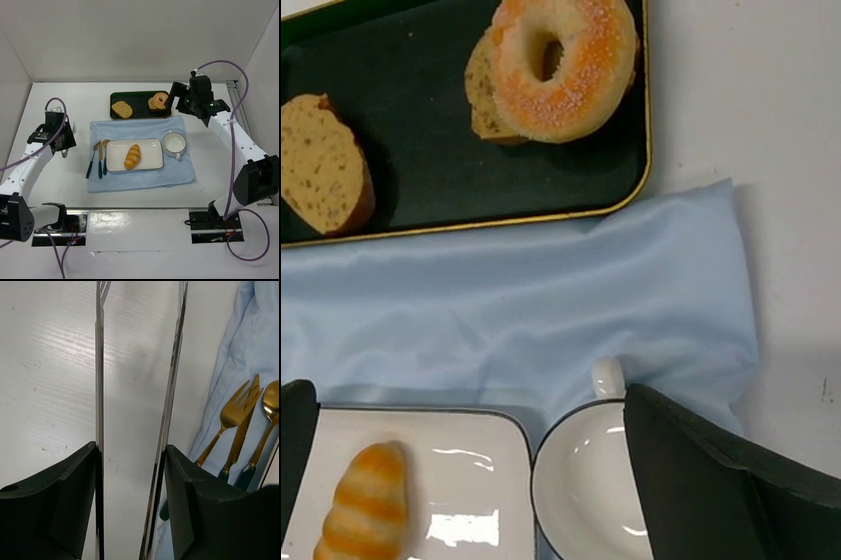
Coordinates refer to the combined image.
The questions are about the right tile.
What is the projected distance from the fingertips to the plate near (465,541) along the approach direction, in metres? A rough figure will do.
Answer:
0.04
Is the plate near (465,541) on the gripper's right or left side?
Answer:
left
